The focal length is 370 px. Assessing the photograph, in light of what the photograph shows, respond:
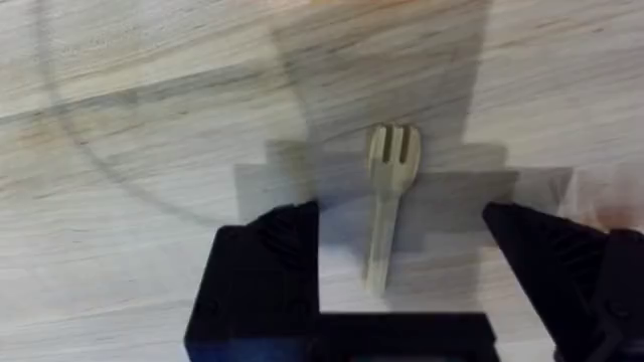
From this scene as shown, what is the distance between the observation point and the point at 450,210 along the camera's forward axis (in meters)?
0.21

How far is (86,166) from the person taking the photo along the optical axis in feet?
0.63

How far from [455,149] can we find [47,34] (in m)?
0.20

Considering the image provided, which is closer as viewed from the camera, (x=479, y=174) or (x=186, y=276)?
(x=479, y=174)

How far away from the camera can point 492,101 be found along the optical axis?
0.576ft

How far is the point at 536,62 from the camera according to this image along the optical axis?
167mm

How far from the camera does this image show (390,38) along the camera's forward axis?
0.16 metres

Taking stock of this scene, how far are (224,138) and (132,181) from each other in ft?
0.19

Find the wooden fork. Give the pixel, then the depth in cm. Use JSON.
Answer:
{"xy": [387, 201], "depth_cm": 20.3}

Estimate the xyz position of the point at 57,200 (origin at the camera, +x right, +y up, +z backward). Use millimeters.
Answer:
(-144, -9, -202)

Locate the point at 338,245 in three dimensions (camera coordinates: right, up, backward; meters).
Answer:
(0.012, -0.037, -0.219)

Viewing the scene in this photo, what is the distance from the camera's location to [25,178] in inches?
7.69

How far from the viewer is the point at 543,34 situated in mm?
161

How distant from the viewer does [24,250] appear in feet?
0.72

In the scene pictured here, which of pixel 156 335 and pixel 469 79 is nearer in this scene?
pixel 469 79

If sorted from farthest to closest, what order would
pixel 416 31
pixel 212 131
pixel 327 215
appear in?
pixel 327 215 → pixel 212 131 → pixel 416 31

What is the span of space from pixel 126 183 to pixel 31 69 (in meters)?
0.07

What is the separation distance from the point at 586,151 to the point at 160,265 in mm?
248
